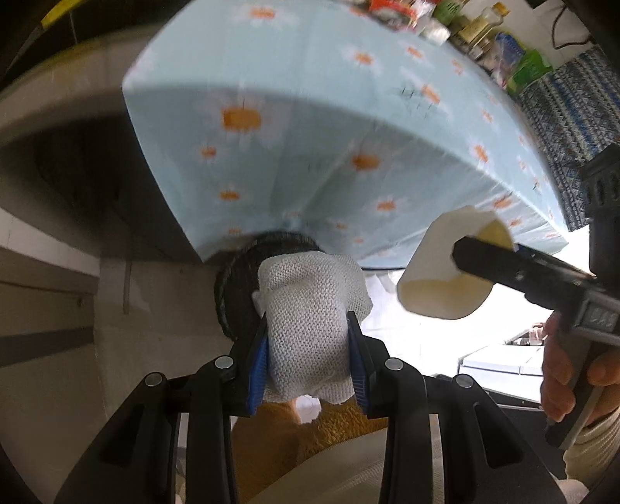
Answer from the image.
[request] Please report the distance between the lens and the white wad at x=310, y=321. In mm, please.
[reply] 101 mm
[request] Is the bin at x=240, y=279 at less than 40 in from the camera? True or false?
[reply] True
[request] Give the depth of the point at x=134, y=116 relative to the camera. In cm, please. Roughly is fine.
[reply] 10 cm
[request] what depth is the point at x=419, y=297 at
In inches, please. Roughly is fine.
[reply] 5 in
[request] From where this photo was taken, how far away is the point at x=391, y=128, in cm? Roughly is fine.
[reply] 14 cm
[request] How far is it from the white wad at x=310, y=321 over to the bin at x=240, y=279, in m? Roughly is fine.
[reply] 0.33 m
